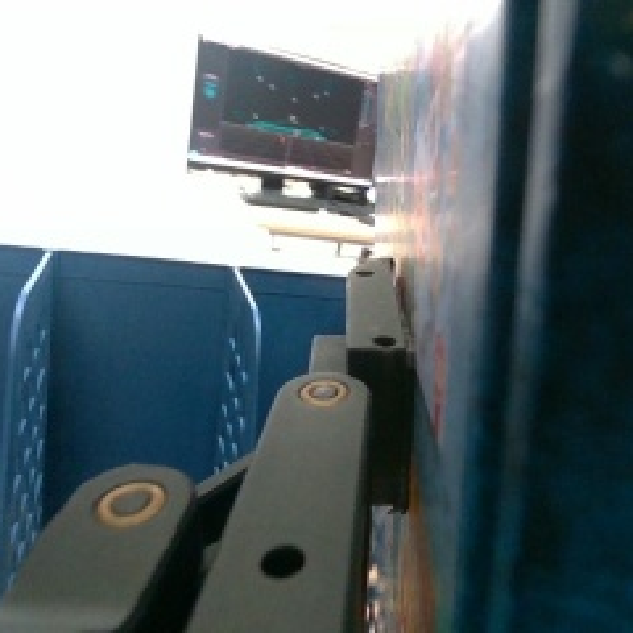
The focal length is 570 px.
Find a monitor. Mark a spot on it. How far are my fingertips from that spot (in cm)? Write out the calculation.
Where the fingertips would meet: pixel (407, 291), depth ≈ 10.8 cm
Monitor: pixel (283, 106), depth ≈ 164.5 cm
Ahead = object depth − fingertip depth = 164.5 − 10.8 = 153.7 cm
Right of the fingertips ≈ -28.9 cm
Down from the fingertips ≈ -60.0 cm
Straight-line distance = √(ahead² + right² + down²) = √(153.7² + (-28.9)² + (-60.0)²) = 167.5 cm
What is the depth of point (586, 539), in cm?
4.4
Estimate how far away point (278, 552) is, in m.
0.054
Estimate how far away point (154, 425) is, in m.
0.302
